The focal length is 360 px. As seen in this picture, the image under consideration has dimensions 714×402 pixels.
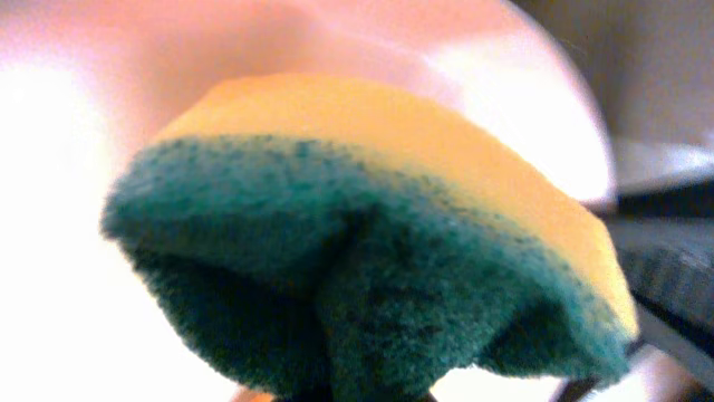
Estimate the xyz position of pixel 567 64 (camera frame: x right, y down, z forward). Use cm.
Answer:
(6.4, -4.2, 11.0)

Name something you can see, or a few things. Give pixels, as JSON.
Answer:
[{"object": "yellow-and-green sponge", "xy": [368, 246]}]

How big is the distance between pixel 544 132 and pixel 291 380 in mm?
105

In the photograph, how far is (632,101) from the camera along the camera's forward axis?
12.8cm

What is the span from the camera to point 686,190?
0.101 meters

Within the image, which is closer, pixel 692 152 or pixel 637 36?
pixel 637 36

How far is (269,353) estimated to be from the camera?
0.078m

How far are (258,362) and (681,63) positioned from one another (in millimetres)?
173

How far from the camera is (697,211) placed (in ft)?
0.306

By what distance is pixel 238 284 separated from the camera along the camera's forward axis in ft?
0.250

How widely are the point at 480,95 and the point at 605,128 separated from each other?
0.059 m

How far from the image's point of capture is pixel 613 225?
0.109 meters

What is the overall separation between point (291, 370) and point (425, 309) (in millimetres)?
36

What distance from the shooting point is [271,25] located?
7.6cm

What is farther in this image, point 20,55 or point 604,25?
point 604,25

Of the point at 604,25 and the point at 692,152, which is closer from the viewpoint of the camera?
the point at 604,25

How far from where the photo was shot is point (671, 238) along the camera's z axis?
102mm

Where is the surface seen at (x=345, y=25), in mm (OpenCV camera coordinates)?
(-3, -40, 82)
